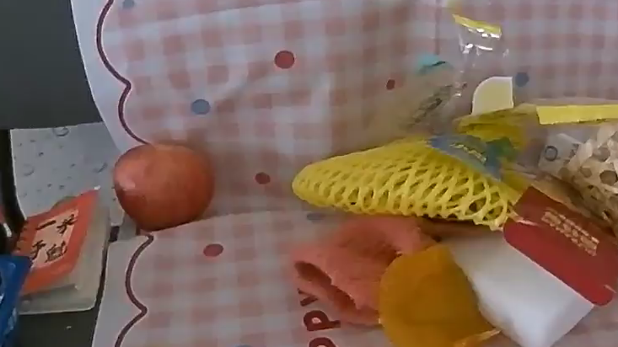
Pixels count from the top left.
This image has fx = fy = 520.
Is the apple narrower than a width of 1 inch?
A) No
B) Yes
A)
To end up at the apple, should the white block near (525, 301) be nudged left or right?
A) left
B) right
A)
quick one: does the white block near (525, 301) move right or left to get to the small orange book?
A) left
B) right
A)
In this wrist-camera image, is the apple farther from the camera than the red packet or closer to it?
A) closer
B) farther
B)
